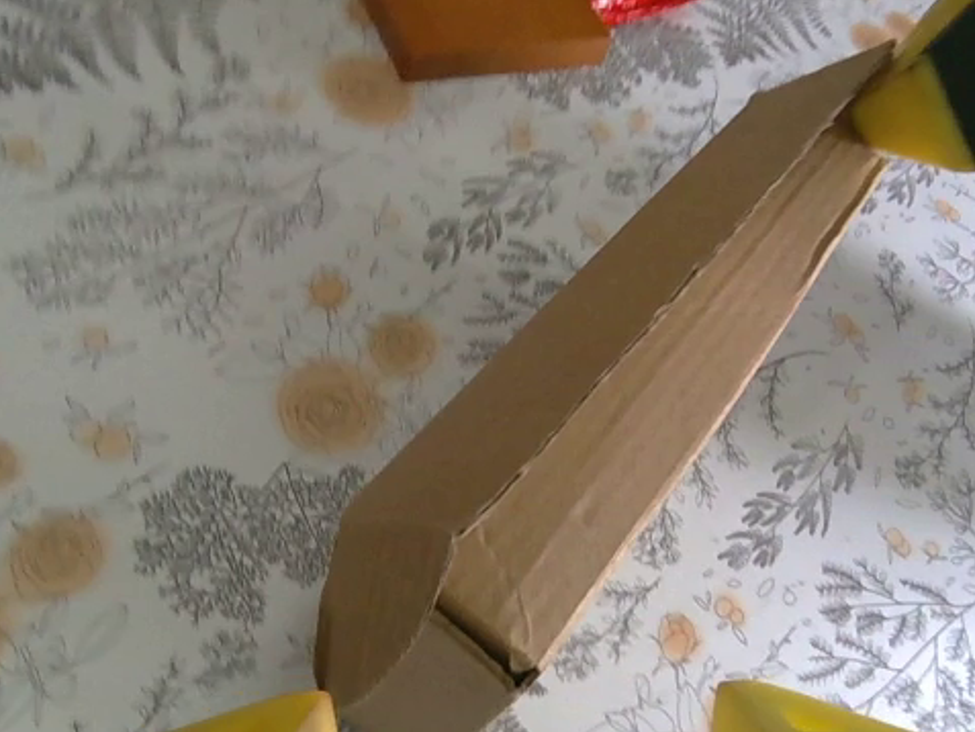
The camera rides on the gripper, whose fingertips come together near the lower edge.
Prompt: How far is the wooden stand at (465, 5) displaced sideways from the gripper fingers (millimetres)?
Response: Around 27 mm left.

Prompt: Would a 170 mm advance of the TCP along its approach vector fall short of the wooden stand?
Response: yes

Prompt: In the wrist image, what vertical offset does the wooden stand have from the end effector's pointing axis (millimetres)?
Response: You need 93 mm up.

